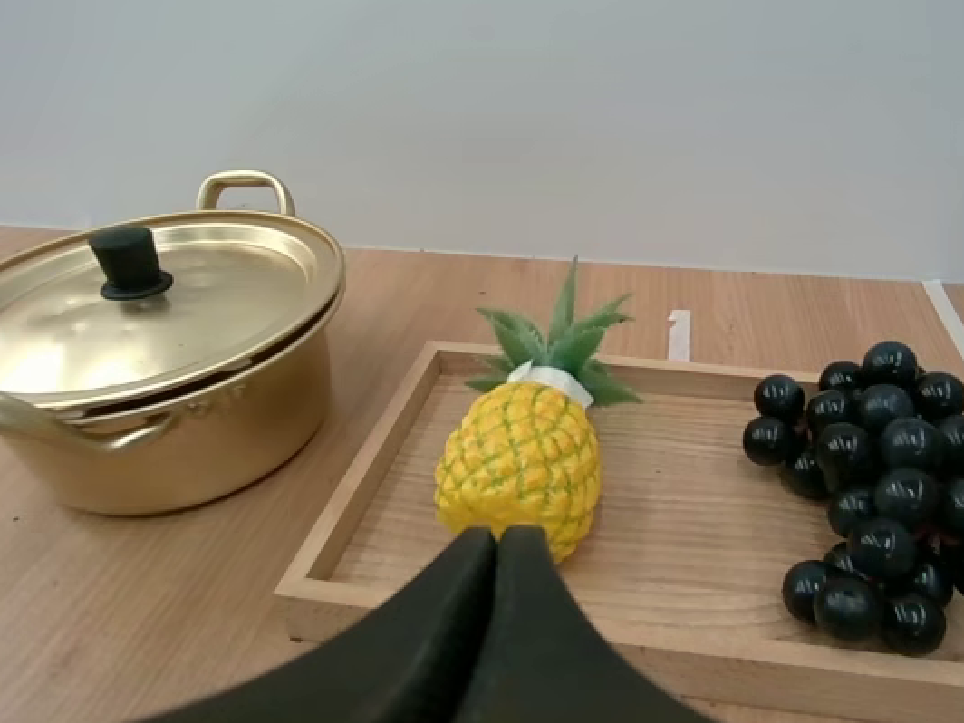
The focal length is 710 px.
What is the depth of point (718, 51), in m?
0.404
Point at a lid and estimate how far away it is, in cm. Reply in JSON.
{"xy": [125, 323], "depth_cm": 28.1}
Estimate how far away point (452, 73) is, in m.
0.432
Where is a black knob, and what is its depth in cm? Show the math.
Location: (125, 249)
Edges: (122, 227), (140, 297)
Apparent span = sqrt((140 - 122)^2 + (297 - 227)^2) = 72 px
Actual span ≈ 3.0 cm
Distance = focal length * actual span / apparent span = 710 * 3.0 / 72 = 29.6 cm
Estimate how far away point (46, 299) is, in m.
0.303
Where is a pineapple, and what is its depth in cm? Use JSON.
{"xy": [519, 462], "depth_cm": 23.3}
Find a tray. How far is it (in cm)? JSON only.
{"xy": [689, 549], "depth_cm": 27.2}
